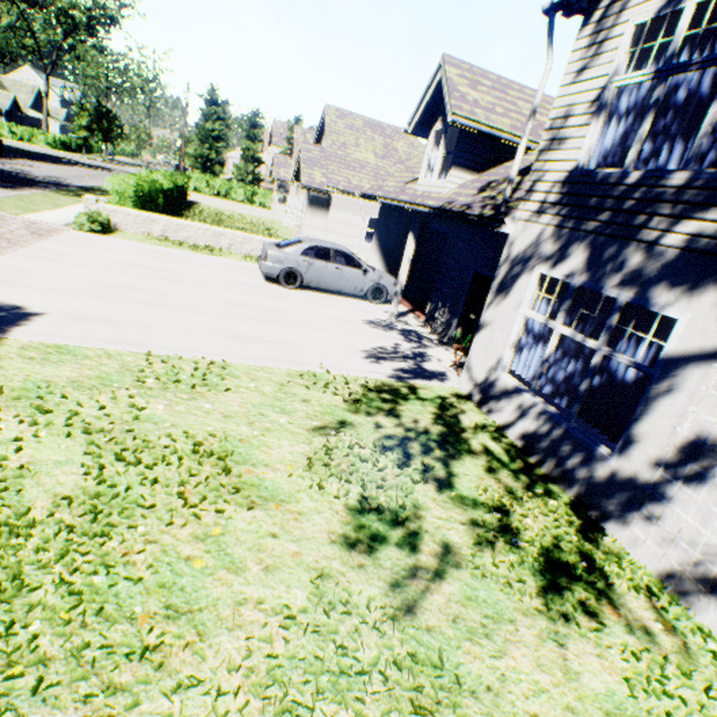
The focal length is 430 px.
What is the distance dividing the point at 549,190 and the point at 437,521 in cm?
580

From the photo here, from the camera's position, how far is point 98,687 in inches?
107

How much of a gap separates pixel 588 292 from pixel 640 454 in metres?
2.65

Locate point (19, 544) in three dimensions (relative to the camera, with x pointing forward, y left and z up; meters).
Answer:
(3.52, 2.73, -1.50)

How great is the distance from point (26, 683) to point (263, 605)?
152 cm

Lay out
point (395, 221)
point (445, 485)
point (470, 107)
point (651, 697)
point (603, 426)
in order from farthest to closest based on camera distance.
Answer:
point (395, 221) → point (470, 107) → point (603, 426) → point (445, 485) → point (651, 697)

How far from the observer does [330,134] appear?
2493 centimetres

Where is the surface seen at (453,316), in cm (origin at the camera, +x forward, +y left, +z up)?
(1238, -272, 119)

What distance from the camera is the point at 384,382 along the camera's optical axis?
28.2ft

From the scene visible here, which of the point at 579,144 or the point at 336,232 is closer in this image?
the point at 579,144

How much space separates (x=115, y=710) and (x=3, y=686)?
2.27 ft

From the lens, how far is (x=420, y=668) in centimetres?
326

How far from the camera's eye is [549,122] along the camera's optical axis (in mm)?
7604

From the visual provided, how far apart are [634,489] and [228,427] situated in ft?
17.2

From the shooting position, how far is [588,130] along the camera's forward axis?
263 inches

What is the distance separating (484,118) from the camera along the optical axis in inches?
421

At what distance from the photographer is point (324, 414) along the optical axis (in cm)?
681

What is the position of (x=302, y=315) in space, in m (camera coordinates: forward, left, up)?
(11.79, 1.49, 1.16)

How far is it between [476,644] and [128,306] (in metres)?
8.90

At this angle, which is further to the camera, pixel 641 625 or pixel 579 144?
pixel 579 144

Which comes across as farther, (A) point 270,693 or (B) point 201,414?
(B) point 201,414

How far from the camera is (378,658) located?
3.24 m

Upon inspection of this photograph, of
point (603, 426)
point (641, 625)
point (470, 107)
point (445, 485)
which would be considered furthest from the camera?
point (470, 107)
